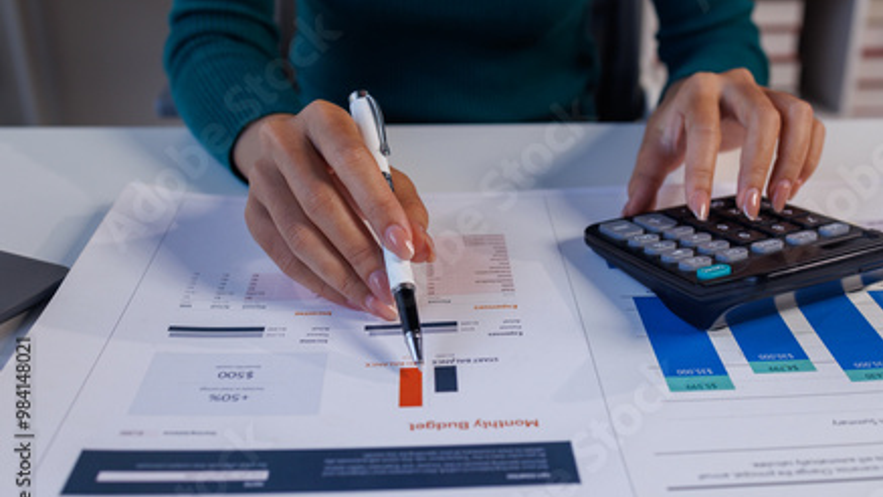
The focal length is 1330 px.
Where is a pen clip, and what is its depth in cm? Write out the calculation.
Pixel: (376, 120)
Endpoints: (362, 89), (388, 154)
Span in pixels = sqrt((388 - 362)**2 + (154 - 89)**2) = 70 px
Actual span ~ 3.3 cm
Distance from the camera = focal length * actual span / span in pixels = 1330 * 3.3 / 70 = 62.7 cm
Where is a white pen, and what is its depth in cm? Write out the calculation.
Pixel: (393, 261)
Endpoints: (364, 91), (419, 364)
Span in pixels = sqrt((419 - 364)**2 + (364 - 91)**2) = 278 px
Actual span ~ 13.0 cm
Distance from the camera = focal length * actual span / span in pixels = 1330 * 13.0 / 278 = 62.2 cm
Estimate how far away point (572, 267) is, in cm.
63.2
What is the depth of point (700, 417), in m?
0.520
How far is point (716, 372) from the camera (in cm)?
54.7
